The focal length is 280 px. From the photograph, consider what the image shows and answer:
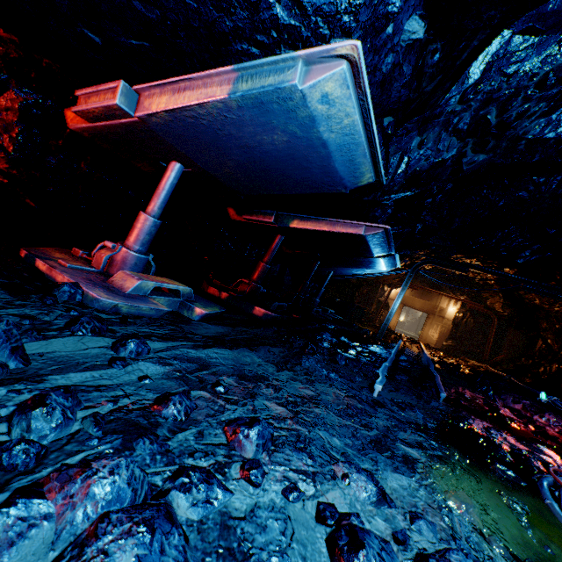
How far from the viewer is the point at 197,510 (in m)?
0.95

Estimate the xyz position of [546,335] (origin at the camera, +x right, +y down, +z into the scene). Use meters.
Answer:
(11.41, 2.32, 12.07)

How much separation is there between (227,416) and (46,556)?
95 centimetres

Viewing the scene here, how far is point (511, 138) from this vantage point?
3.09 m

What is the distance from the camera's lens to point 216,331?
322 cm

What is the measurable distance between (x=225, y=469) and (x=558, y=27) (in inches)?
169

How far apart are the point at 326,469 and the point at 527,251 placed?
9.32 m

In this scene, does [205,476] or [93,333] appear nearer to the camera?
[205,476]

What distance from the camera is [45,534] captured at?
72cm

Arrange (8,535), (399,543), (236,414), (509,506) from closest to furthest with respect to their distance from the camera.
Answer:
1. (8,535)
2. (399,543)
3. (236,414)
4. (509,506)

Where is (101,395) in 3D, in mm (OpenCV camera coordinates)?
(-876, 559, 1370)

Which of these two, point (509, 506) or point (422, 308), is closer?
point (509, 506)

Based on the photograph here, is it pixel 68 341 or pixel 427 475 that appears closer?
pixel 68 341

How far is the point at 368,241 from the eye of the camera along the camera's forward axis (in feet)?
15.8

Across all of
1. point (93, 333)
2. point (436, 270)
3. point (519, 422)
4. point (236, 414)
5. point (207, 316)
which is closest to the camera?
point (236, 414)

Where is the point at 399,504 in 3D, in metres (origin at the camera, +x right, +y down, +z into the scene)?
(0.62, 1.17, 1.47)

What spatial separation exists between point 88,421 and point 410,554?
1437mm

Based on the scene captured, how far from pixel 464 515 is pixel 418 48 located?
3346mm

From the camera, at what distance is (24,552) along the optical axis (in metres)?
0.67

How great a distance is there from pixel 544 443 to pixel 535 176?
15.3 feet

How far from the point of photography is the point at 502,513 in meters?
1.86

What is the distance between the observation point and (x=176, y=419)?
4.57ft

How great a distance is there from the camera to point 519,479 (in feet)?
7.96
